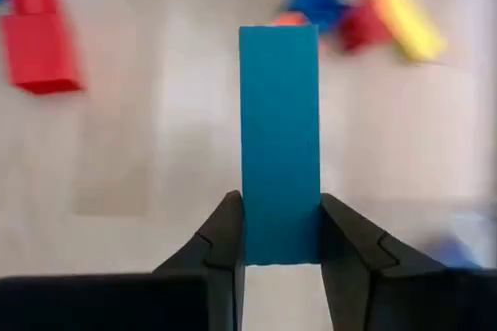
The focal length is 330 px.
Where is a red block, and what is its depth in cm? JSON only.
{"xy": [38, 41], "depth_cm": 17.9}
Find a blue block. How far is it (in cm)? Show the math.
Location: (278, 49)
Opposite edges: (278, 27), (282, 263)
Size in pixels = √((282 − 278)² + (263 − 27)²) = 236 px
Real size ≈ 6.8 cm
Distance = focal length × real size / size in pixels = 330 × 6.8 / 236 = 9.5 cm
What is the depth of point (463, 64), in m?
0.282
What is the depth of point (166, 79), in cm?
22.4
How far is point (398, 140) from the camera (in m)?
0.266
